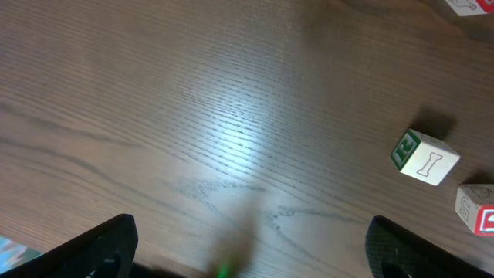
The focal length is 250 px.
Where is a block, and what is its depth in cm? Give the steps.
Location: (424, 158)
Opposite edges: (416, 177), (432, 137)
Apparent span = sqrt((432 - 416)^2 + (177 - 137)^2) = 43 px
Actual span ≈ 3.4 cm
Distance = focal length * actual span / apparent span = 250 * 3.4 / 43 = 19.8 cm
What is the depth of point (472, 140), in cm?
20.5
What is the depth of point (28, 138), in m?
0.31
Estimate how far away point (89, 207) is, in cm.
34.0
